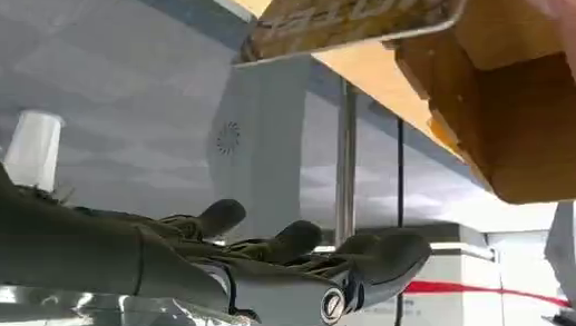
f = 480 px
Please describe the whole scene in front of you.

Dark mechanical fingers stretch across the lower part of the view, with a brown open container and a flat card with large lettering above them. Behind them is a grey patterned surface with a metal pole, and a white tapered object stands out at the left. A red strip crosses a pale area at the lower right.

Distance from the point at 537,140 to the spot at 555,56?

roughly 0.04 meters

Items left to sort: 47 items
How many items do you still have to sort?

I still have 47 items to sort.

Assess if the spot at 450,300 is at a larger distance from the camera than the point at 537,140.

yes

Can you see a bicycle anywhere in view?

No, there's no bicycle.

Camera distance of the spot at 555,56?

roughly 0.20 meters

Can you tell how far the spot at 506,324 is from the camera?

roughly 5.55 meters

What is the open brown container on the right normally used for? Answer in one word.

Storage

